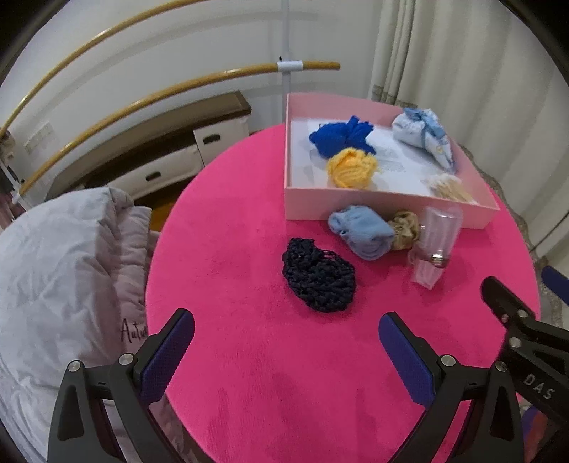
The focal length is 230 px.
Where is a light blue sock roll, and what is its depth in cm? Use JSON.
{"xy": [362, 228], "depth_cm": 24.3}
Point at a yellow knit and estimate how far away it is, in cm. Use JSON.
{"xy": [351, 167], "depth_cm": 27.2}
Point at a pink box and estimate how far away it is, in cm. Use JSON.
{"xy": [305, 210], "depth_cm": 28.3}
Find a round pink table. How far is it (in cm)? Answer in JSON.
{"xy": [249, 321], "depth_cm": 23.6}
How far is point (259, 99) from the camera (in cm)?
137.7
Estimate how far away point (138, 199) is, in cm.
142.6
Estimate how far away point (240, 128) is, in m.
1.260
